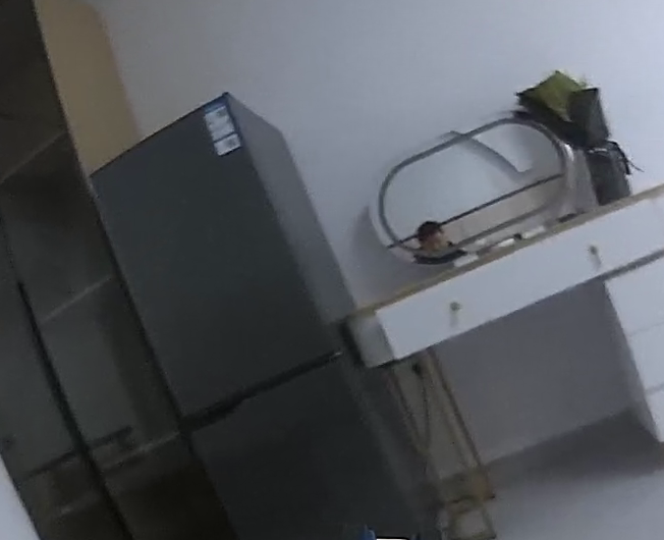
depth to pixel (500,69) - 196.6 centimeters.
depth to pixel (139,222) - 167.8 centimeters.
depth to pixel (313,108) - 211.6 centimeters.
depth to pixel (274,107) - 215.1 centimeters.
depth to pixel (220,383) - 161.8 centimeters.
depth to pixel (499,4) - 196.5 centimeters.
